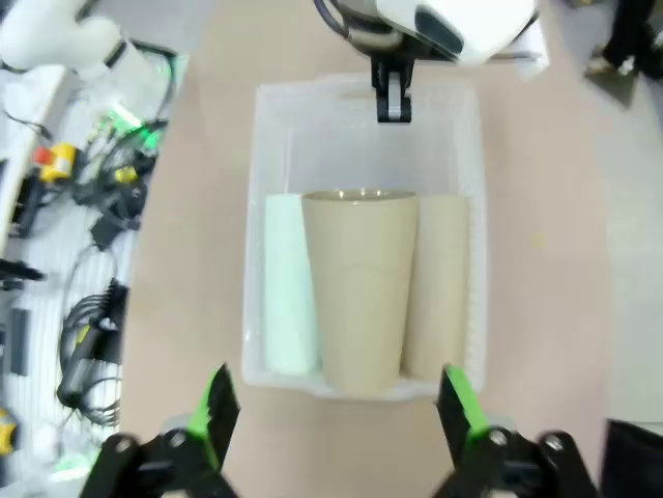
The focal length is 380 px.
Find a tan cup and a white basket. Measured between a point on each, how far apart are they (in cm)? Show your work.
Tan cup: pixel (359, 230), depth ≈ 23.9 cm
White basket: pixel (318, 139), depth ≈ 44.3 cm
Difference in the image plane ≈ 13.4 cm
Depth difference = 44.3 − 23.9 = 20.4 cm
Distance = √(difference in the image plane² + depth difference²) = √(13.4² + 20.4²) = 24.4 cm
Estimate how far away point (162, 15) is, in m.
1.820
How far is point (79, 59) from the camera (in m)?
0.458
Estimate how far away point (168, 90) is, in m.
0.661
